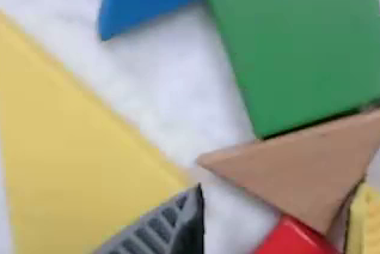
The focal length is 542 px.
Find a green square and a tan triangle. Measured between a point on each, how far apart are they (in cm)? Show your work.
Green square: at (307, 33), depth ≈ 12.2 cm
Tan triangle: at (300, 169), depth ≈ 12.3 cm
Offset in the image plane ≈ 3.1 cm
Depth offset = 12.3 - 12.2 = 0.1 cm
Distance = √(offset in the image plane² + depth offset²) = √(3.1² + 0.1²) = 3.1 cm
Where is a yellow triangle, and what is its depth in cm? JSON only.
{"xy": [62, 157], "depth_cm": 13.8}
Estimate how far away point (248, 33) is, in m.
0.12
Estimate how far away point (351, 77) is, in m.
0.12
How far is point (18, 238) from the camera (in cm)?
14.3
